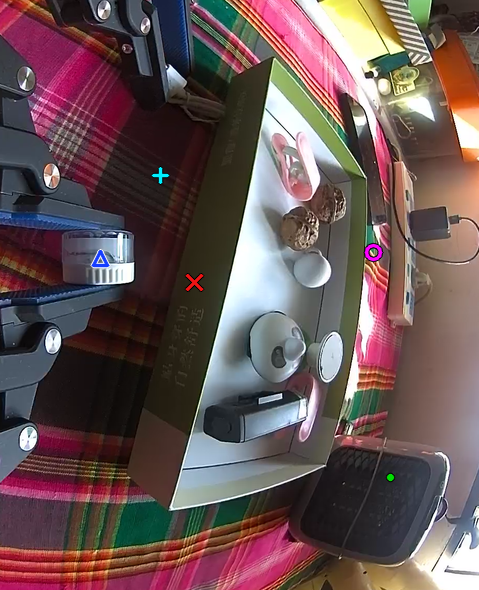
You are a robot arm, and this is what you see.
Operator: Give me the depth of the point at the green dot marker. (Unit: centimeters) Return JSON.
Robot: {"estimate_cm": 22.0}
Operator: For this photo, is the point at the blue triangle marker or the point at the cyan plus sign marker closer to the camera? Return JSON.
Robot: {"estimate": "point at the blue triangle marker"}
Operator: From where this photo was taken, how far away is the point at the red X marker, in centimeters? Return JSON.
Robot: {"estimate_cm": 13.7}
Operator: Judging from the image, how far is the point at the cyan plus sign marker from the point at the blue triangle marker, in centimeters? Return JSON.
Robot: {"estimate_cm": 6.5}
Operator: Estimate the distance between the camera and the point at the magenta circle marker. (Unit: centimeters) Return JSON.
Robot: {"estimate_cm": 36.1}
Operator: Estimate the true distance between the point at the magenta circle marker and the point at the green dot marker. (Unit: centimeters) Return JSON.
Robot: {"estimate_cm": 25.0}
